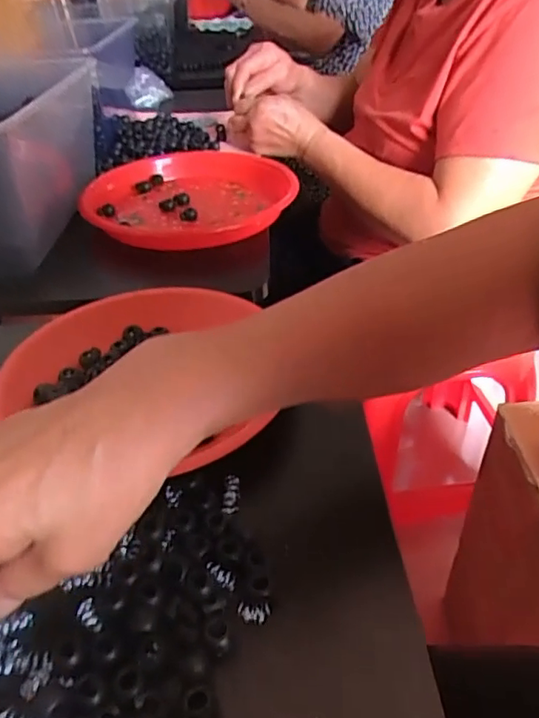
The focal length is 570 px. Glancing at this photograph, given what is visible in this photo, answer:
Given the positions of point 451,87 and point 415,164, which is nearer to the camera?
point 451,87

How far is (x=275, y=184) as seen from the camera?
2.272 feet

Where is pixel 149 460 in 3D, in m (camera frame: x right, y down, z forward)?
(-0.048, 0.040, 0.226)

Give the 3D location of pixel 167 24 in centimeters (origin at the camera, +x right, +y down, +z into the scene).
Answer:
(-25.9, -85.1, 144.4)

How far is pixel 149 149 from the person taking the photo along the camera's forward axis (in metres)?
0.807

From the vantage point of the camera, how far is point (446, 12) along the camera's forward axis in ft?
2.352

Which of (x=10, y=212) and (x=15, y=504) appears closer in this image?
(x=15, y=504)

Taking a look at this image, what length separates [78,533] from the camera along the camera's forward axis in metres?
0.215

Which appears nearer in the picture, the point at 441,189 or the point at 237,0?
the point at 441,189

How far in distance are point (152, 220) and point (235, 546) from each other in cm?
44.3

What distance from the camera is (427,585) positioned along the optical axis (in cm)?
107.2

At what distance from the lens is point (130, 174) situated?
0.731 metres

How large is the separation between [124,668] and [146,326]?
258mm

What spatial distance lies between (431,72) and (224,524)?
67.2cm

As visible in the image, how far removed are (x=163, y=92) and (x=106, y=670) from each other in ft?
3.585

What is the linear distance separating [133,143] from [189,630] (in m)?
0.737

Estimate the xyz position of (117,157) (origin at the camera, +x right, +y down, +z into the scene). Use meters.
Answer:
(-0.218, -0.289, 0.811)

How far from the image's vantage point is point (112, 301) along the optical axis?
1.479 feet

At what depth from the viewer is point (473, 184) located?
64.3 centimetres

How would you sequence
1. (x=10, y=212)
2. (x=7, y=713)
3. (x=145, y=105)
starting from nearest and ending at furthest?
1. (x=7, y=713)
2. (x=10, y=212)
3. (x=145, y=105)

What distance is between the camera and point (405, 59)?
81.1 cm

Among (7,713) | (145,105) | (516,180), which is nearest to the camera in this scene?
(7,713)

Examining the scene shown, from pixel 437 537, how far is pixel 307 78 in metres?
0.839
